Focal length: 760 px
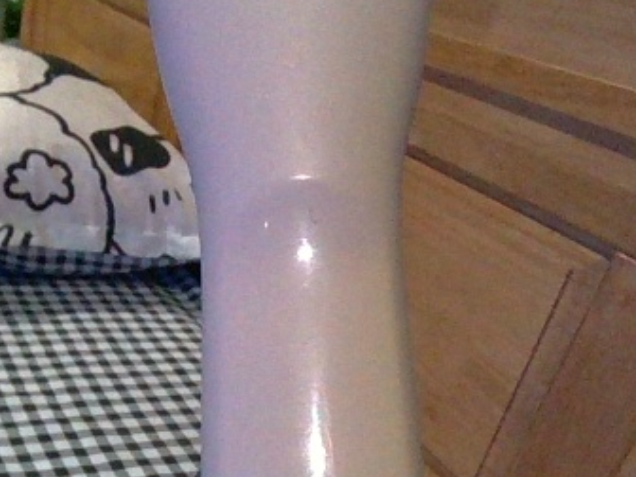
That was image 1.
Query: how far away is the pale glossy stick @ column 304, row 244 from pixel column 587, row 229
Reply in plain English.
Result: Approximately 46.0 cm.
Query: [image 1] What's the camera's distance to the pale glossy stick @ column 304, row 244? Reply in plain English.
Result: Looks like 8.0 cm.
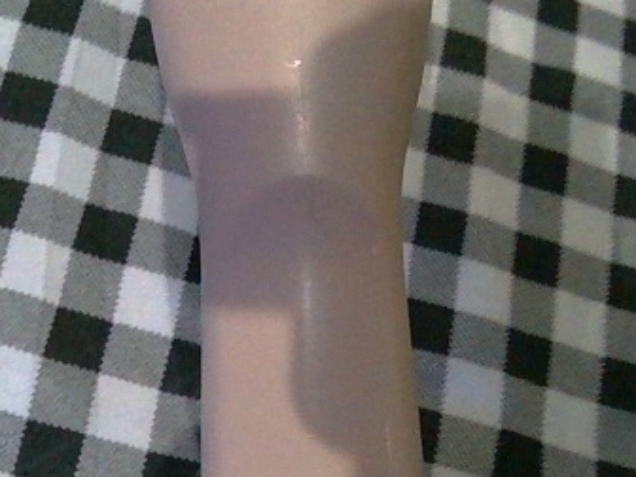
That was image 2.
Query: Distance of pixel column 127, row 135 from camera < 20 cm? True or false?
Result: True
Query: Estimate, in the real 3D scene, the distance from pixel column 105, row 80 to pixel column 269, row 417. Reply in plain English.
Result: roughly 9.2 cm
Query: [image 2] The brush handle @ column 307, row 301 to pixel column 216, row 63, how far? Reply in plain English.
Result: Estimated: 3.1 cm.
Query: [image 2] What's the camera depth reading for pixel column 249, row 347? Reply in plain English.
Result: Its depth is about 7.8 cm.
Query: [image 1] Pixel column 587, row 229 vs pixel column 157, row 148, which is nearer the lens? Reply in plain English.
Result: Pixel column 587, row 229 is nearer the lens.
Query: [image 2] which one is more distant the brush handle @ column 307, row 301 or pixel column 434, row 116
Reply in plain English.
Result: Pixel column 434, row 116, I'd say.
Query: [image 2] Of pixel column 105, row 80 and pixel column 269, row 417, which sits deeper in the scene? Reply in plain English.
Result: Looks like pixel column 105, row 80.
